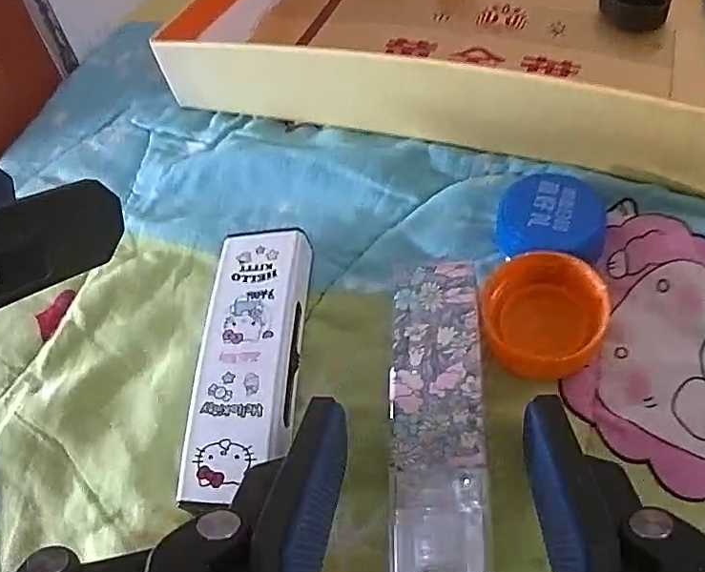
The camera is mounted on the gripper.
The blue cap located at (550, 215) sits 14 centimeters from the camera.
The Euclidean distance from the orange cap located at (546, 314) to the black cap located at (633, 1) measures 15 centimeters.
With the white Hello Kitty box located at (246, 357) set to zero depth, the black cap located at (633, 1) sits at 5 centimeters.
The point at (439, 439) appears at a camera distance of 11 centimeters.
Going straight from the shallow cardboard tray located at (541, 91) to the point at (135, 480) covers 15 centimeters.
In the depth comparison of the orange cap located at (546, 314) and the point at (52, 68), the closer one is the orange cap located at (546, 314).
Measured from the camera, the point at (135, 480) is 14 centimeters away.
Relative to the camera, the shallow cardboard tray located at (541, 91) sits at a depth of 15 centimeters.
